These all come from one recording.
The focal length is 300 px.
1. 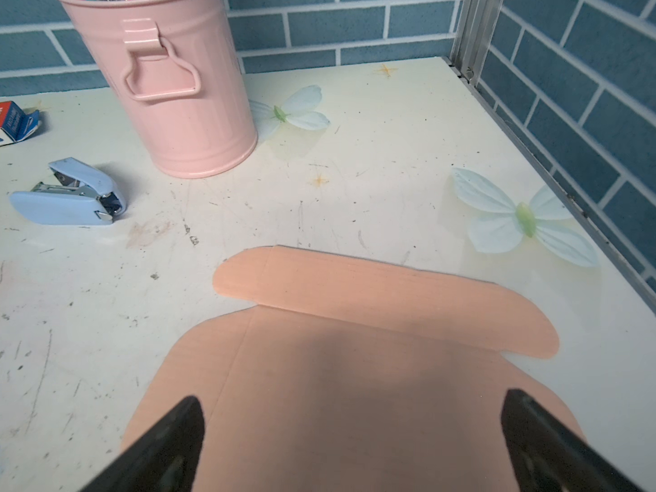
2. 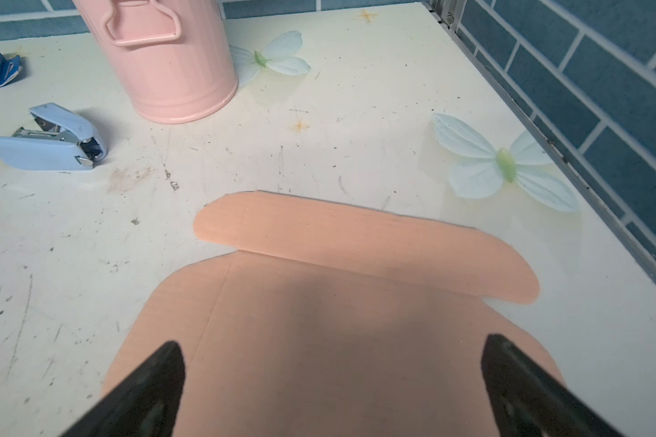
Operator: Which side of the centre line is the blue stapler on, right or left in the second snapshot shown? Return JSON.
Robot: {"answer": "left"}
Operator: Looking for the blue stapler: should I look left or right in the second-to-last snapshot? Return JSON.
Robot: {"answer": "left"}
